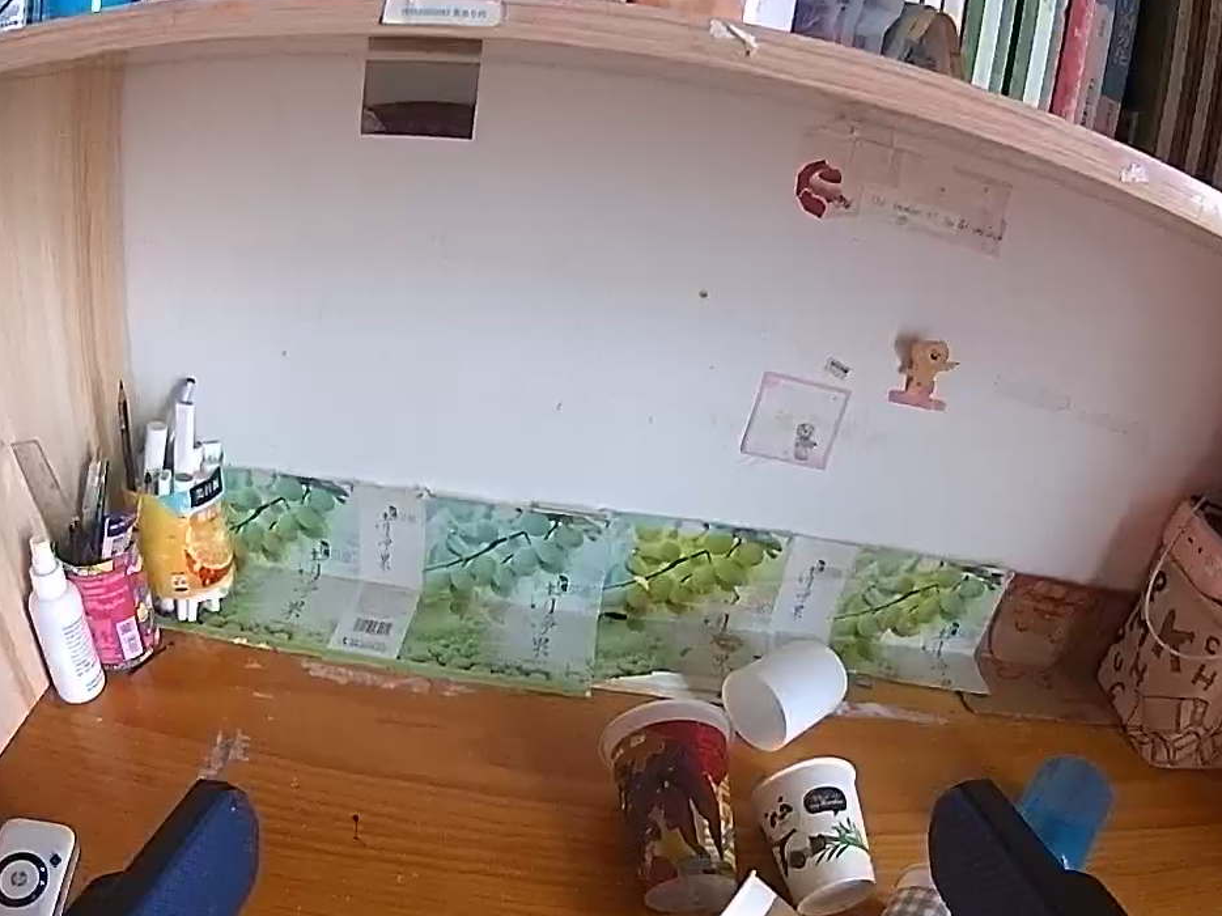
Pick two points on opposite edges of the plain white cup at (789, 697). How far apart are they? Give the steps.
Actual size ≈ 6.4 cm
Edges: (766, 655), (807, 729)
Size in the image = √((807 - 766)² + (729 - 655)²) = 85 px
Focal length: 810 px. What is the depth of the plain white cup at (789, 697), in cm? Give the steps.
Distance from the camera = focal length · actual size / size in the image = 810 · 6.4 / 85 = 61.0 cm
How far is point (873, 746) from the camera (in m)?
0.606
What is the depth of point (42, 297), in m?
0.452
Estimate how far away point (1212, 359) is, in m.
0.541
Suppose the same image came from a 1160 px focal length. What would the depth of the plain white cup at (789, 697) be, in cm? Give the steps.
Distance from the camera = focal length · actual size / size in the image = 1160 · 6.4 / 85 = 87.3 cm
